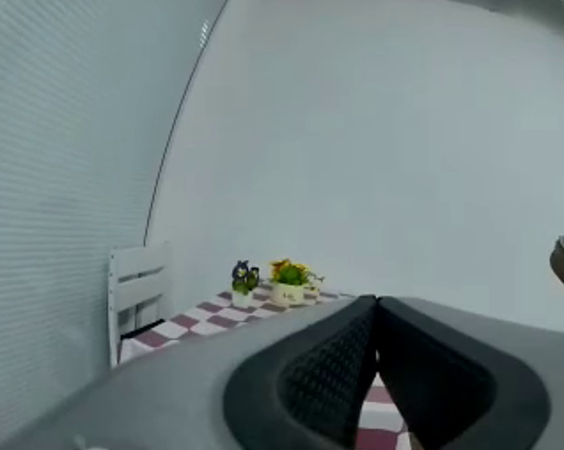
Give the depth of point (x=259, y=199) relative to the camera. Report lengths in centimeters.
129.8 centimeters
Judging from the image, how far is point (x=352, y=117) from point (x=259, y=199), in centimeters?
58.7 centimeters
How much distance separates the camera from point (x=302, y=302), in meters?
1.039 meters
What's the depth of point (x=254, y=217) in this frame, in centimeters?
130.6 centimeters
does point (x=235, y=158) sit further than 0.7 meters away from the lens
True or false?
true
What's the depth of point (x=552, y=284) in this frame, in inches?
37.5 inches
